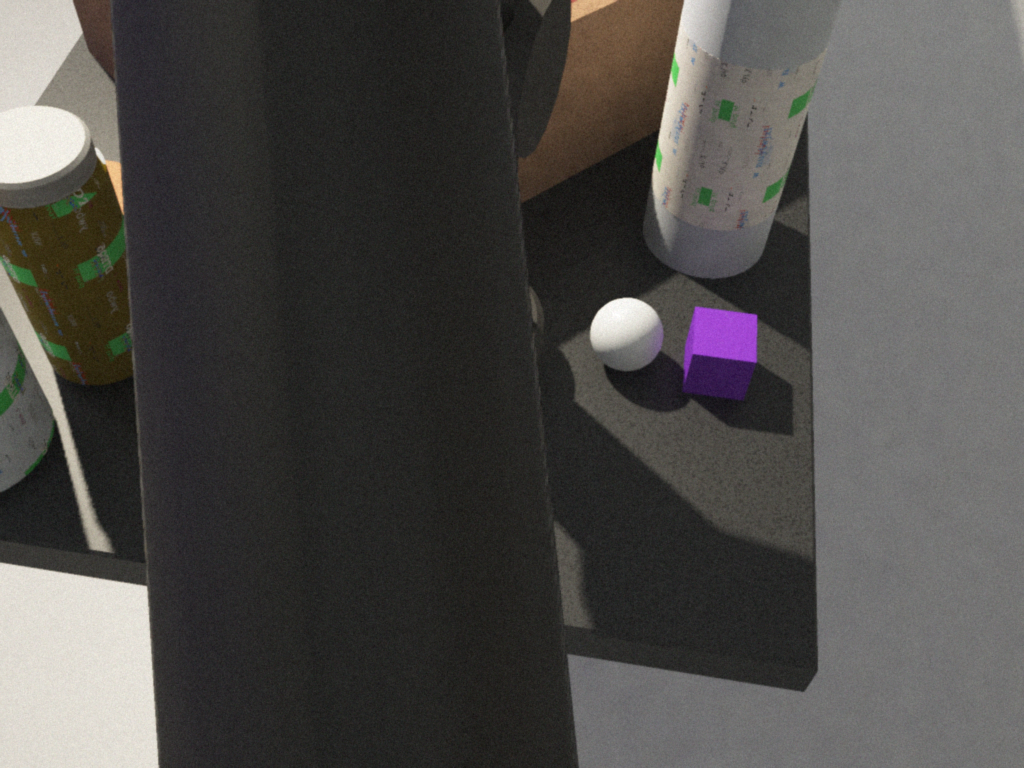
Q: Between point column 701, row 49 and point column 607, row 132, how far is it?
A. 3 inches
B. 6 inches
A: B
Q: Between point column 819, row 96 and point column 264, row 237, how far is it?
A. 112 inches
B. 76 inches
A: B
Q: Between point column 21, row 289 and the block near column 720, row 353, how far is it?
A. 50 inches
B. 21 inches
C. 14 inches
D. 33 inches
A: C
